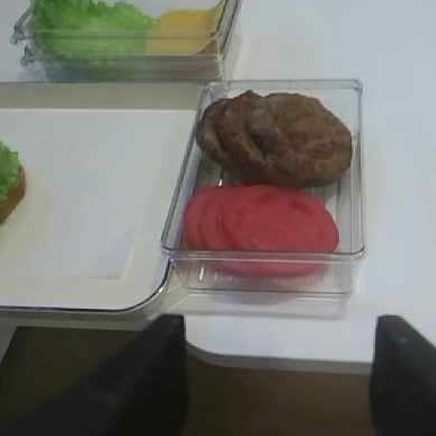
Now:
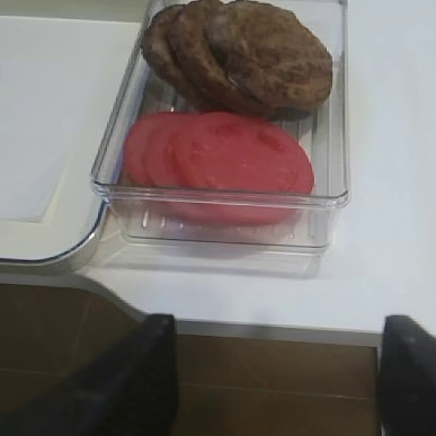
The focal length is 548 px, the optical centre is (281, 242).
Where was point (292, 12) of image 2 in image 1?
[317, 99]
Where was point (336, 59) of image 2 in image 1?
[354, 134]
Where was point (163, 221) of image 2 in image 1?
[216, 275]
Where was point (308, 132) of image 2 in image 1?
[333, 196]
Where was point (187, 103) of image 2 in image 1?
[233, 177]
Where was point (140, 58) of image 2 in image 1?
[194, 143]
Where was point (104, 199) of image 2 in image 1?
[169, 260]
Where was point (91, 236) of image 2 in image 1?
[161, 289]
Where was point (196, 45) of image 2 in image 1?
[239, 134]
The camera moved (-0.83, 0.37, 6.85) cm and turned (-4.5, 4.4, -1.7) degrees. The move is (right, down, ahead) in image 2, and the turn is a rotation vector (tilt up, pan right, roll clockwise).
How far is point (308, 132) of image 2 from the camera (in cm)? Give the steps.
In image 1: (333, 196)
Lens distortion: small
Without the rotation = (333, 196) rotated by (4.5, -4.4, 1.7) degrees = (293, 154)
Parallax in y = 154 - 132 = 22 px
Pixels from centre = 154 - 242 = -88 px
Depth = (focal length * move down - pixels from centre * move ahead) / parallax = (548 * 0.37 - (-88) * 6.85) / 22 = (202.76 - (-602.8)) / 22 = 805.56 / 22 = 36.6 cm
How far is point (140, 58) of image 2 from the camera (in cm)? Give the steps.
In image 1: (194, 143)
Lens distortion: small
Without the rotation = (194, 143) rotated by (4.5, -4.4, 1.7) degrees = (152, 93)
Parallax in y = 93 - 58 = 35 px
Pixels from centre = 93 - 242 = -149 px
Depth = (focal length * move down - pixels from centre * move ahead) / parallax = (548 * 0.37 - (-149) * 6.85) / 35 = (202.76 - (-1020.65)) / 35 = 1223.41 / 35 = 35.0 cm
